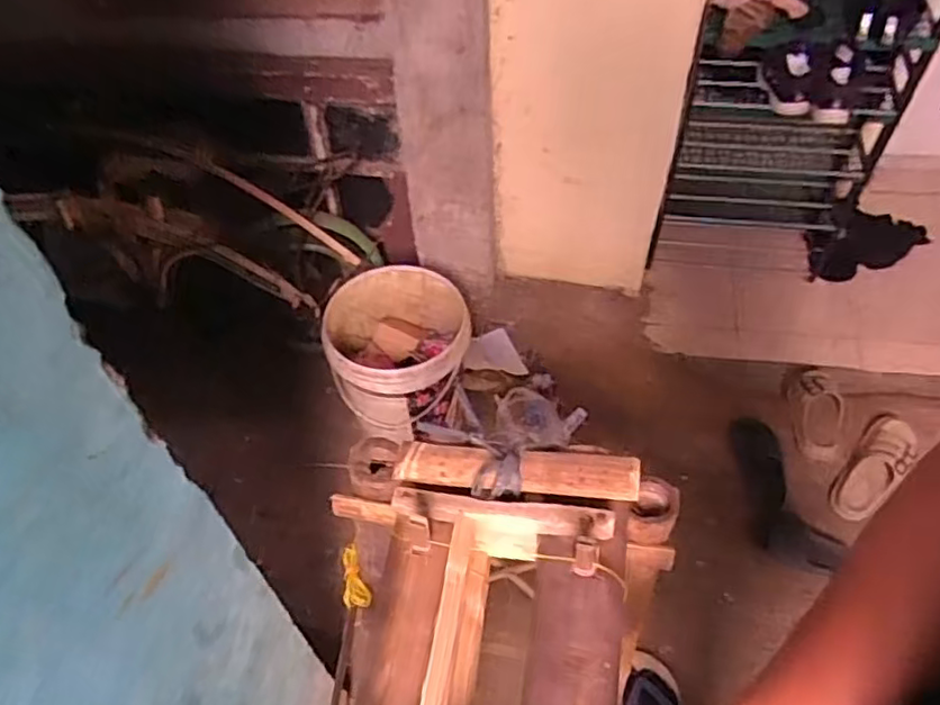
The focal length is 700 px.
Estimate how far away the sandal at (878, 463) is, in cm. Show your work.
Opposite edges: (906, 422), (840, 520)
Real span ≈ 26.6 cm
Apparent span = √((906 - 840)² + (520 - 422)²) = 118 px
Distance from the camera = focal length · real span / apparent span = 700 · 26.6 / 118 = 157.8 cm
